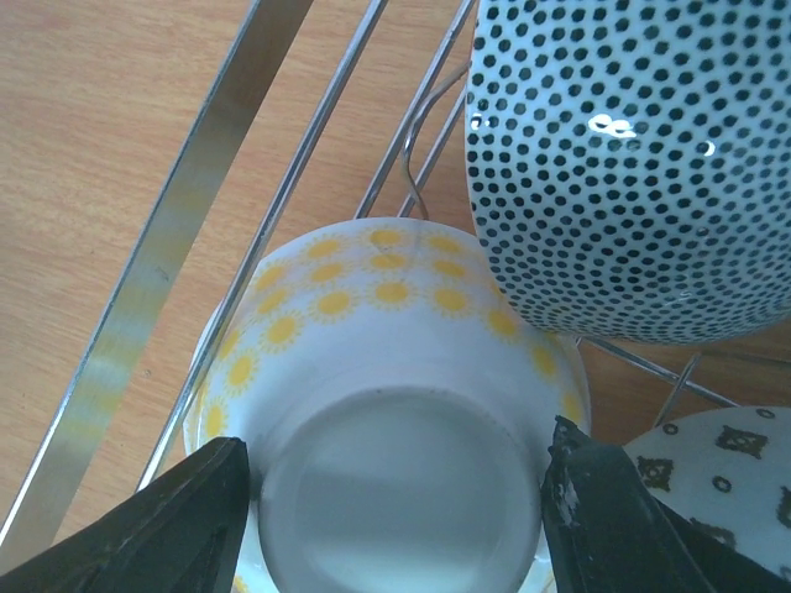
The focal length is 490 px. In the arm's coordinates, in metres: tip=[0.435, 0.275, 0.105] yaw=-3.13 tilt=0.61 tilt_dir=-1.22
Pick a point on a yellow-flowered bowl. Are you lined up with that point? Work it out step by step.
Yellow-flowered bowl: at (391, 398)
Where the gripper would land, going straight down: (395, 465)
Offset right in the picture ≈ 0.001 m
Offset up in the picture ≈ 0.014 m
Picture right, in the arm's axes = (cos(yaw), sin(yaw)) = (cos(-3.13), sin(-3.13)) = (-1.000, -0.012)
Picture up, in the arm's axes = (-sin(yaw), cos(yaw)) = (0.012, -1.000)
Move = offset right * picture right + offset up * picture up = 0.001 * (-1.000, -0.012) + 0.014 * (0.012, -1.000) = (-0.001, -0.014) m
Goal = tip + move = (0.435, 0.275) + (-0.001, -0.014) = (0.434, 0.261) m
Length of the move = sqrt((-0.001)^2 + (-0.014)^2) = 0.014 m
Lined up (within 0.02 m)? 0.014 < 0.02, so yes
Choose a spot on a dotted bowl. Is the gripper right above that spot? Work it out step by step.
Dotted bowl: at (658, 80)
Where the gripper would land, going straight down: (395, 465)
Offset right in the picture ≈ 0.046 m
Offset up in the picture ≈ 0.061 m
Picture right, in the arm's axes = (cos(yaw), sin(yaw)) = (cos(-3.13), sin(-3.13)) = (-1.000, -0.012)
Picture up, in the arm's axes = (-sin(yaw), cos(yaw)) = (0.012, -1.000)
Move = offset right * picture right + offset up * picture up = 0.046 * (-1.000, -0.012) + 0.061 * (0.012, -1.000) = (-0.045, -0.062) m
Goal = tip + move = (0.435, 0.275) + (-0.045, -0.062) = (0.390, 0.213) m
Length of the move = sqrt((-0.045)^2 + (-0.062)^2) = 0.077 m
Lined up (within 0.02 m)? 0.077 >= 0.02, so no
